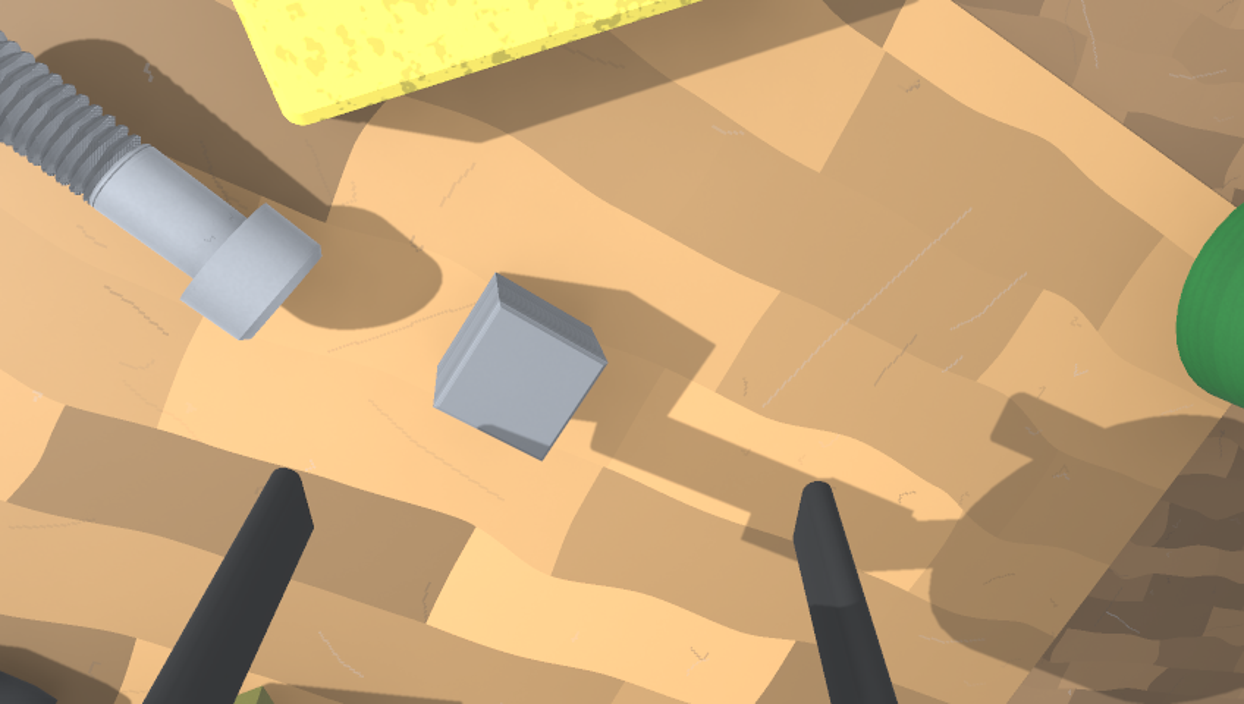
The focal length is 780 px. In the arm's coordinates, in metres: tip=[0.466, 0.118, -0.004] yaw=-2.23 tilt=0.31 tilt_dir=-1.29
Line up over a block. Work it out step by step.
Block: pixel (518, 368)
Going straight down, the gripper lands at: (537, 426)
Offset right in the picture ≈ -0.004 m
Offset up in the picture ≈ 0.013 m
Picture right, in the arm's axes = (cos(yaw), sin(yaw)) = (cos(-2.23), sin(-2.23)) = (-0.612, -0.790)
Picture up, in the arm's axes = (-sin(yaw), cos(yaw)) = (0.790, -0.612)
Move = offset right × picture right + offset up × picture up = -0.004 × (-0.612, -0.790) + 0.013 × (0.790, -0.612) = (0.013, -0.005) m
Goal = tip + move = (0.466, 0.118) + (0.013, -0.005) = (0.479, 0.113) m
Distance to move = √(0.013² + (-0.005)²) = 0.014 m
Lined up before the move (within 0.02 m)? 0.014 < 0.02, so yes
